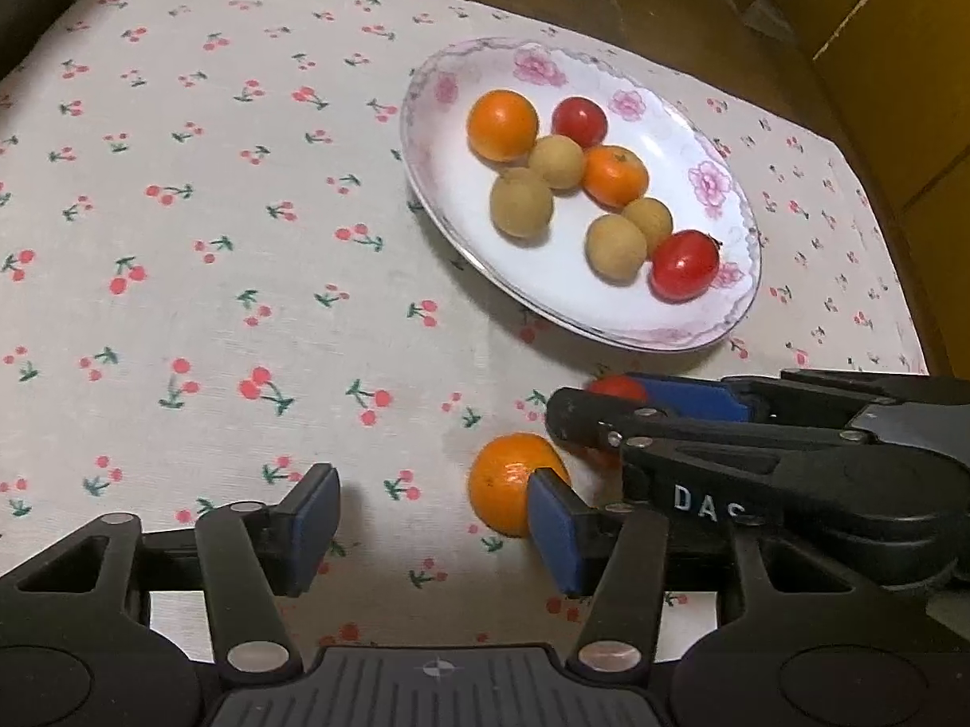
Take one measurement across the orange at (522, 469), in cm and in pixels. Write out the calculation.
True size ≈ 3.4 cm
Edges: (481, 519), (546, 441)
Size in the image = sqrt((546 - 481)^2 + (519 - 441)^2) = 102 px
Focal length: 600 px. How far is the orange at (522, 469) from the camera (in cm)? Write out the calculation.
Distance from the camera = focal length * true size / size in the image = 600 * 3.4 / 102 = 20.0 cm
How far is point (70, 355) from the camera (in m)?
0.181
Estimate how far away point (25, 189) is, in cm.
20.0
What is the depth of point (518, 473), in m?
0.185
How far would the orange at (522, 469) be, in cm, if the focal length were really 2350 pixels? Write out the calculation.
Distance from the camera = focal length * true size / size in the image = 2350 * 3.4 / 102 = 78.3 cm
